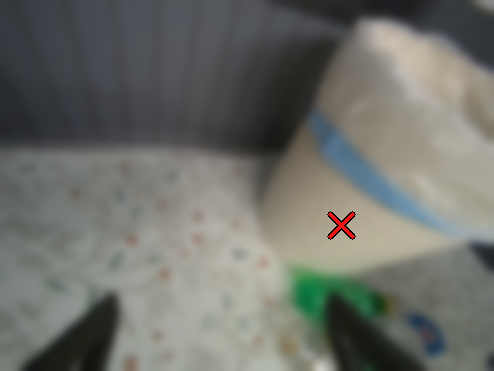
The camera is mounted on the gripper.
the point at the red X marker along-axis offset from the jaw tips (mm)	145
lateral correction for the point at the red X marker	right
